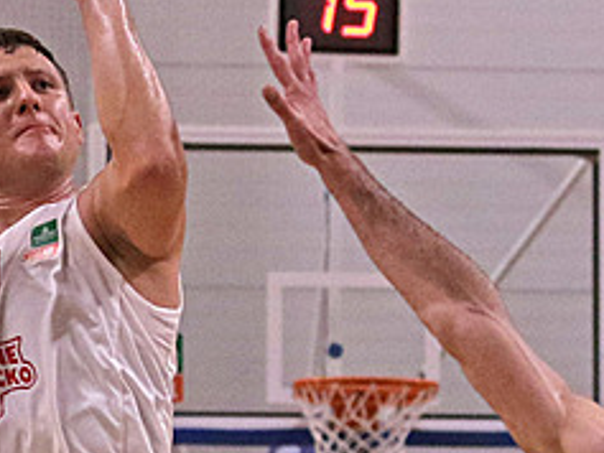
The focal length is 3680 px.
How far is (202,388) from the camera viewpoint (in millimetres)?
19294

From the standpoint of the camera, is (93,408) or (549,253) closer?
(93,408)

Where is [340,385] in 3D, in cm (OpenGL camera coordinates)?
(15, -63, -1466)

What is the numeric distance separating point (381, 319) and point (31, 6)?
142 inches

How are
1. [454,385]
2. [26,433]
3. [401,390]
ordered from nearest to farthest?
1. [26,433]
2. [401,390]
3. [454,385]

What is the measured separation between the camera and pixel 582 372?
2250cm

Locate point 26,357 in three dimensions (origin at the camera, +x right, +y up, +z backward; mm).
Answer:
(-537, -256, -7181)

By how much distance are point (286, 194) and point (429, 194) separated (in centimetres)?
91

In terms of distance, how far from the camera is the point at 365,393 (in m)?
14.7

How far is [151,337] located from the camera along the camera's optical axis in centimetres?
740

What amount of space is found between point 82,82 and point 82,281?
1581cm

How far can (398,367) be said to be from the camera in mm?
20780

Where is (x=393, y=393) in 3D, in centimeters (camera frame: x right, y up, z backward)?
(37, -67, -1479)

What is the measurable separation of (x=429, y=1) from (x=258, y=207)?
1867 mm

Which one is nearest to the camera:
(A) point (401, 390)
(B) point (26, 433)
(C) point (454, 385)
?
(B) point (26, 433)

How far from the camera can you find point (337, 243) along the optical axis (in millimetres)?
21548

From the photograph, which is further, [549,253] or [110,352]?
[549,253]

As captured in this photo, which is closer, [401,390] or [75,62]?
[401,390]

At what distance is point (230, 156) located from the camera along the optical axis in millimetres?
22849

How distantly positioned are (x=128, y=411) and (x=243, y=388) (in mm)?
10569

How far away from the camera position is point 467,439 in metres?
15.5

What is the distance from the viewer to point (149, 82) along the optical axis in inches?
286

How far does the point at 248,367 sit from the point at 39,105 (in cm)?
1378
